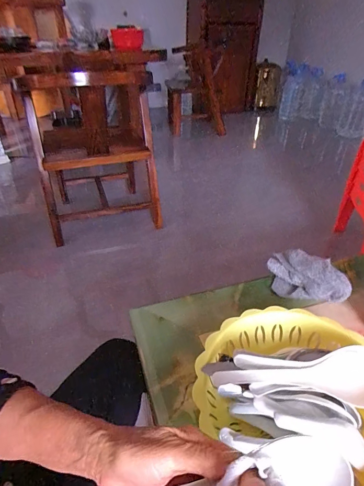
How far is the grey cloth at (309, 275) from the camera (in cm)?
57.3
